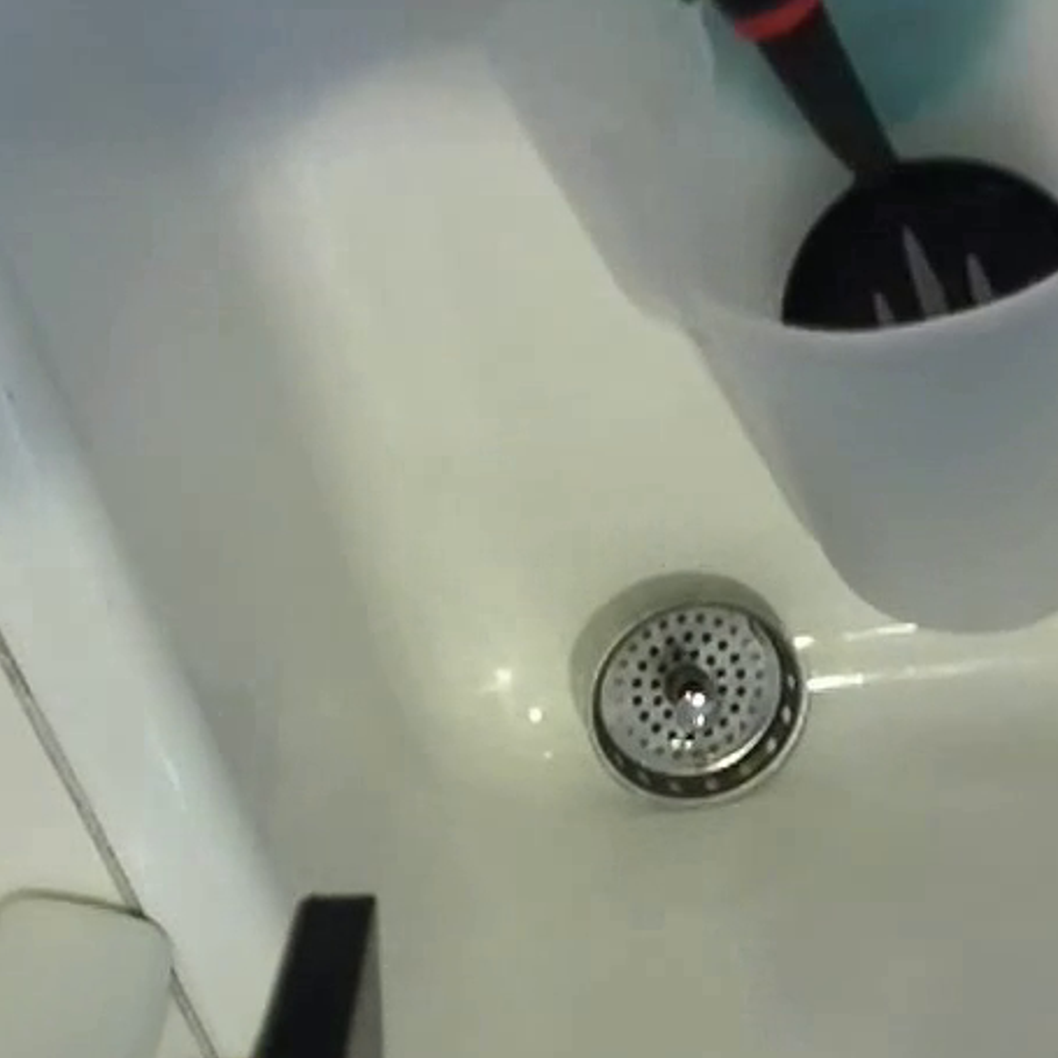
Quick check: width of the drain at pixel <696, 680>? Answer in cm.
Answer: roughly 7.9 centimetres
